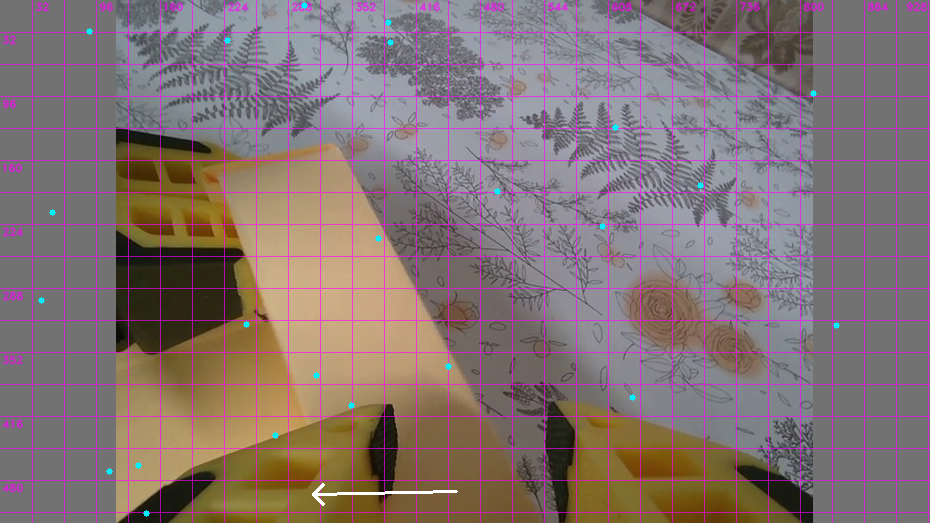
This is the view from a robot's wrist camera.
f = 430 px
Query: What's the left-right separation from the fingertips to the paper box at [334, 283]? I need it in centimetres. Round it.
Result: It comes to 4cm to the left.
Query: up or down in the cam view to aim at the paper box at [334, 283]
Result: The gripper should go up.
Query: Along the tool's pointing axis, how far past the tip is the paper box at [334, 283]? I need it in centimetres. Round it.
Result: I'd say 4cm.
